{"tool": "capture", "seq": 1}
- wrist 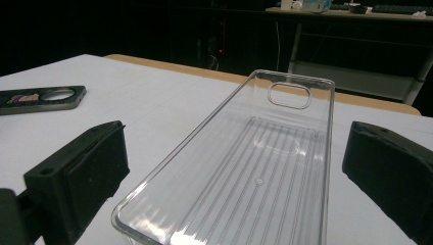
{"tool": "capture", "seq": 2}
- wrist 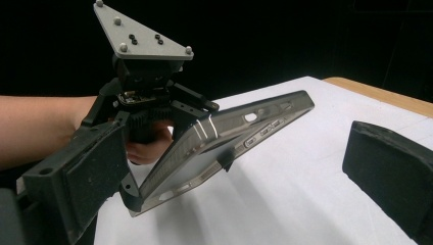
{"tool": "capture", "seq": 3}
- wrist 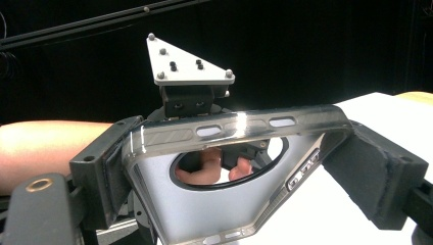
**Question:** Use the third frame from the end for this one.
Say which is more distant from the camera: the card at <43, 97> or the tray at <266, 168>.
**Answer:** card

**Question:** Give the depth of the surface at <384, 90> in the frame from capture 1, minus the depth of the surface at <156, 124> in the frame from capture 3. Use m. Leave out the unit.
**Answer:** 1.38

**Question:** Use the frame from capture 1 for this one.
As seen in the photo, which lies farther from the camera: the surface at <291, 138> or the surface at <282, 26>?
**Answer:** surface at <282, 26>

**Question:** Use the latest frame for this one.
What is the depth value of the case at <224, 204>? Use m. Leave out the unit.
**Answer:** 0.12

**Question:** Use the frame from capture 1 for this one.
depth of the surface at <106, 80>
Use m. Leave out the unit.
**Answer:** 0.46

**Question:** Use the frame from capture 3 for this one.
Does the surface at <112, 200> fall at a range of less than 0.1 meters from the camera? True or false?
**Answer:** true

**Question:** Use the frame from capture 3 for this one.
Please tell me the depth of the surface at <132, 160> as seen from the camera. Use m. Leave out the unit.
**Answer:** 0.07

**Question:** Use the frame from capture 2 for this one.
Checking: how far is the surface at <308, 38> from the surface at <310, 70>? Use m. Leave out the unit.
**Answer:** 0.21

